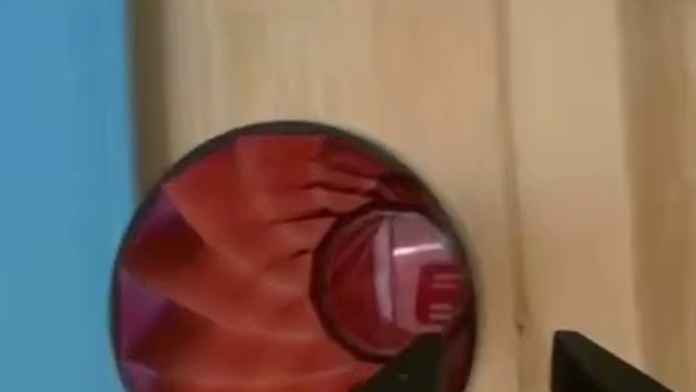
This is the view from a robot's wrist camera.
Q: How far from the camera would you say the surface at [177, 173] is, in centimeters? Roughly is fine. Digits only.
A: 16
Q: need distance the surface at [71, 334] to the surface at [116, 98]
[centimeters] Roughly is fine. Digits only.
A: 11
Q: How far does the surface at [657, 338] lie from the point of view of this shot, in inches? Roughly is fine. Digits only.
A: 9
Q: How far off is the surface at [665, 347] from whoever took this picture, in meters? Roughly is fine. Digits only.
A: 0.22
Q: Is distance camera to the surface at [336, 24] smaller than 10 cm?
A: nope
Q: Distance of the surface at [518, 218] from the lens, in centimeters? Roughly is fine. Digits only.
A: 24
